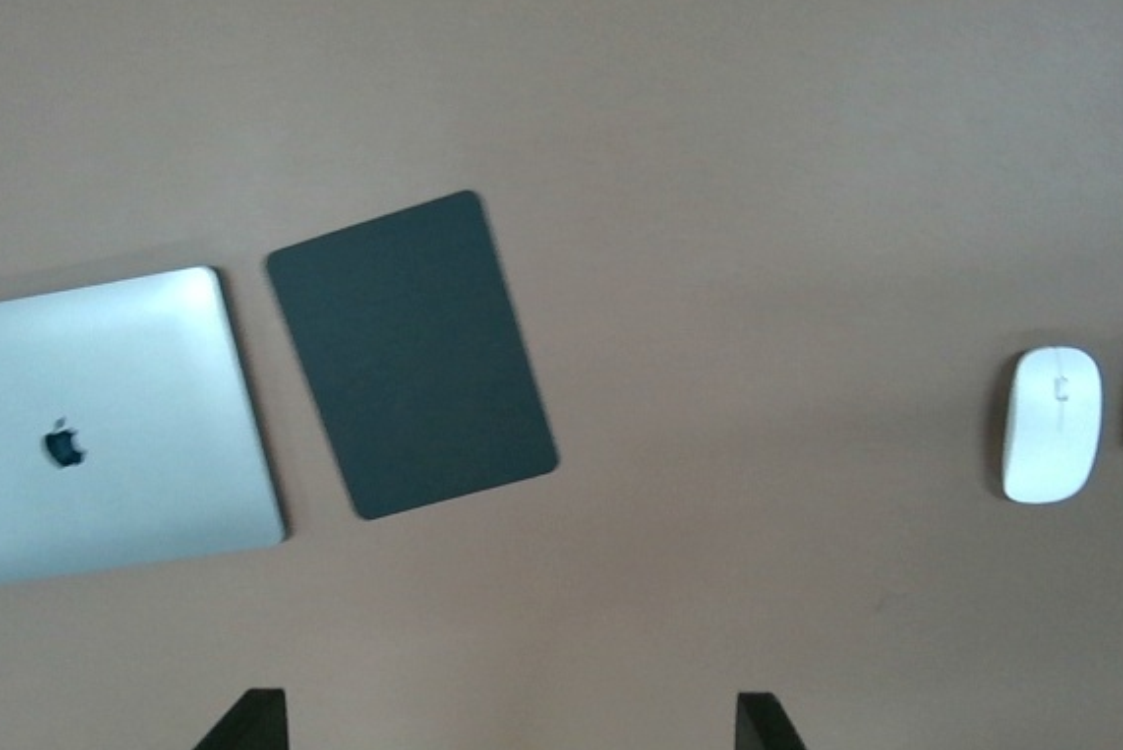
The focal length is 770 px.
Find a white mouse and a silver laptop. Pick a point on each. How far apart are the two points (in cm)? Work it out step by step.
White mouse: at (1057, 386), depth ≈ 51.4 cm
Silver laptop: at (91, 436), depth ≈ 56.8 cm
Difference across the image ≈ 69.0 cm
Depth difference = 56.8 − 51.4 = 5.4 cm
Distance = √(difference across the image² + depth difference²) = √(69.0² + 5.4²) = 69.2 cm
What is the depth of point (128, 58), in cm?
51.0
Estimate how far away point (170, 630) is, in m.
0.619
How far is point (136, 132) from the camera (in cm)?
52.1
